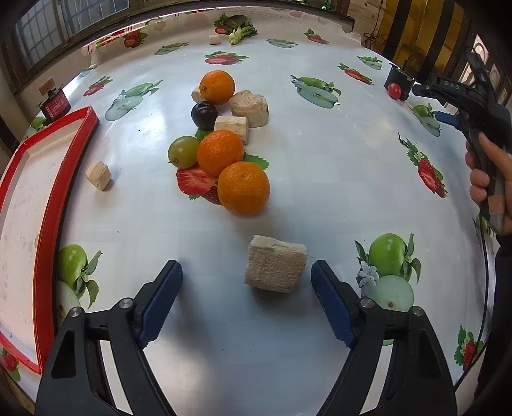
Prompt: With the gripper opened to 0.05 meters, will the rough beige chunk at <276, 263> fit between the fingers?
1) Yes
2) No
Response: 1)

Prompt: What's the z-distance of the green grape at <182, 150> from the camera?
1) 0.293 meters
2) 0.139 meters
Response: 2)

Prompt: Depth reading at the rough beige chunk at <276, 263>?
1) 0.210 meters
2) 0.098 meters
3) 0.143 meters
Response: 2)

